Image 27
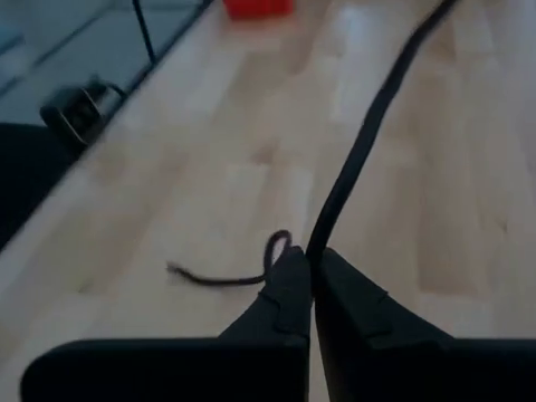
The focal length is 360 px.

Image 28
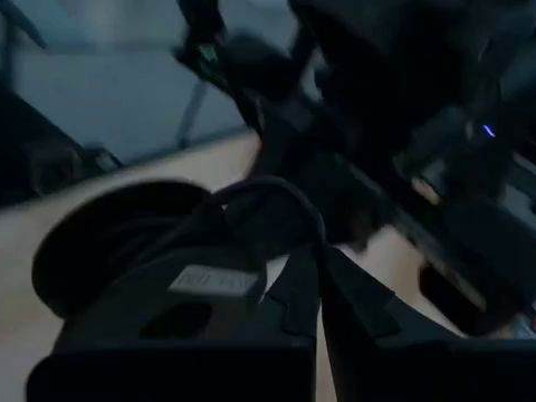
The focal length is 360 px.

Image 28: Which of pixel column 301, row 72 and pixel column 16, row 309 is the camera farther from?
pixel column 16, row 309

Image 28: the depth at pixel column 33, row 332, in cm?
approximately 28.0 cm

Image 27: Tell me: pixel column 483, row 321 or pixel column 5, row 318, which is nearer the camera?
pixel column 483, row 321

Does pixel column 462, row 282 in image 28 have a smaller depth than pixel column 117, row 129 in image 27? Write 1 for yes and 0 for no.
1

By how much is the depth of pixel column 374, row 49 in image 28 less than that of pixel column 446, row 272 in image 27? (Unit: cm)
11.3 cm

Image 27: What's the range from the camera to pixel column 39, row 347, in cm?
approximately 24.2 cm

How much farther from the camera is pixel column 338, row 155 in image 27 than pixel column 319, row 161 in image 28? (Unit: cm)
17.2 cm

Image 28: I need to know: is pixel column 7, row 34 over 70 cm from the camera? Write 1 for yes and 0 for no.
1

